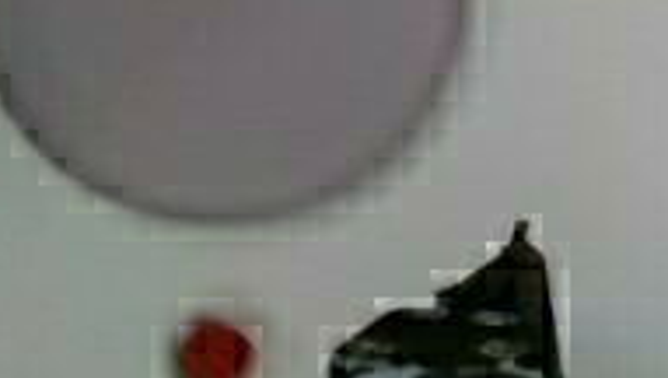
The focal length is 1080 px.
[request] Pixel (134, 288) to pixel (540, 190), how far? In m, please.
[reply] 0.215
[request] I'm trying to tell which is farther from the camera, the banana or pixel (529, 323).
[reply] no banana in view
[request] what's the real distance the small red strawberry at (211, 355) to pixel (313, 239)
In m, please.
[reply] 0.078
